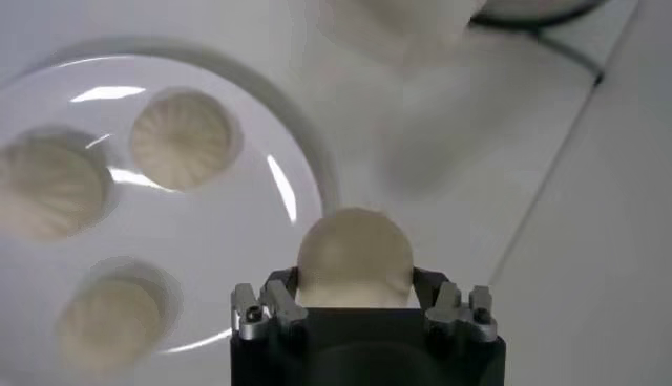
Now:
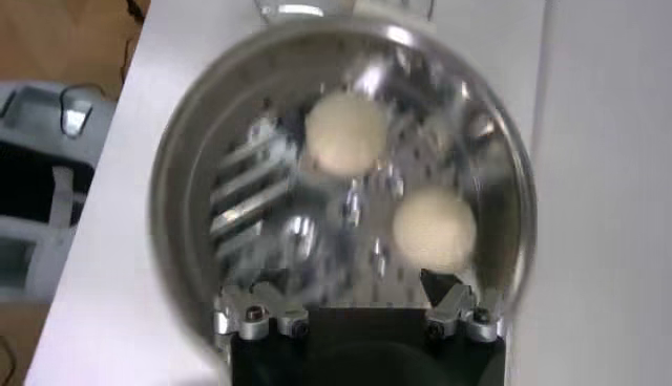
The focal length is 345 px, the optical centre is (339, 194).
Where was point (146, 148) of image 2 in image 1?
out of view
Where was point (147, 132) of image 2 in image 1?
out of view
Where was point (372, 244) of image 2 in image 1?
out of view
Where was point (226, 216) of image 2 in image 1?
out of view
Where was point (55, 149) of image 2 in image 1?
out of view
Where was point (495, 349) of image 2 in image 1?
on the gripper
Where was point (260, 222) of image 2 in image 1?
out of view
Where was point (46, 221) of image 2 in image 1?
out of view
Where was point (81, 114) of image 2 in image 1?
out of view
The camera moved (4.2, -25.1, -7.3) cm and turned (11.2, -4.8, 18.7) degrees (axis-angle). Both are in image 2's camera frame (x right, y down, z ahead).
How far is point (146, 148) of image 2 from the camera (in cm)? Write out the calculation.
Match in image 1: out of view, so can't triangulate
Depth by eye: about 44.5 cm
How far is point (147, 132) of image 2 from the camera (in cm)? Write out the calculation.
Match in image 1: out of view, so can't triangulate
Depth by eye: about 44.9 cm
